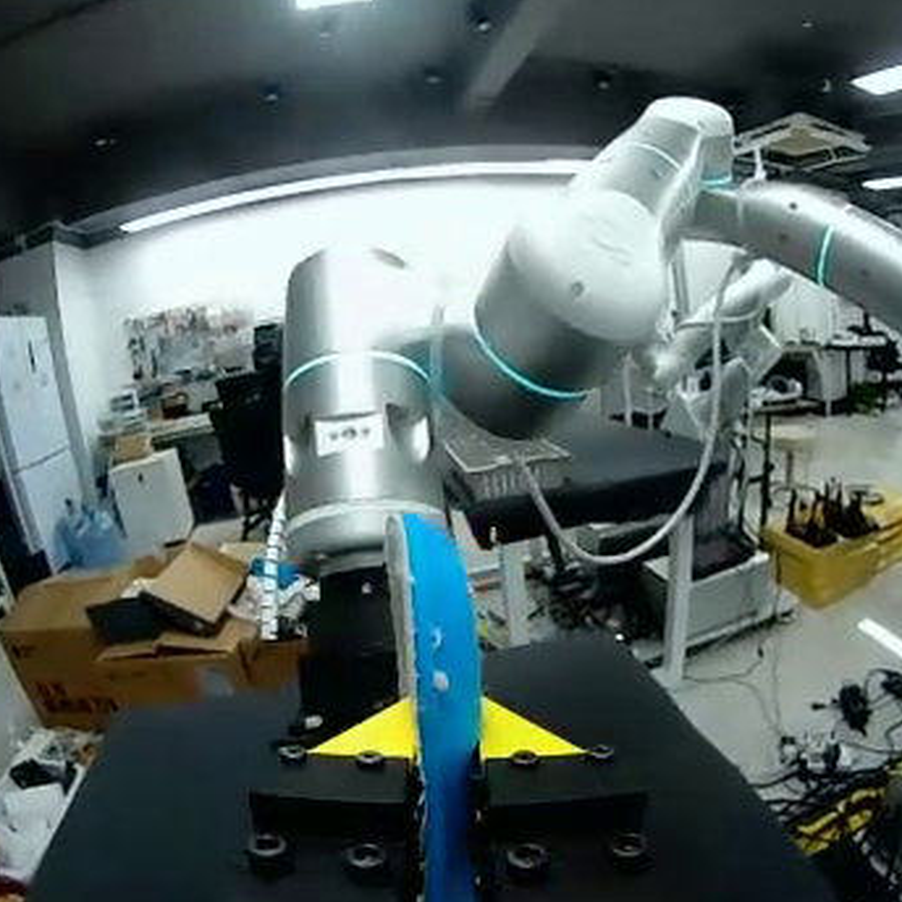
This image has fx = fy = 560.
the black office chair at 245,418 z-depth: 3.207 m
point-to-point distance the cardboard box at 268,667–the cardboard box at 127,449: 3.212 m
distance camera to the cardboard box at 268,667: 1.267 m
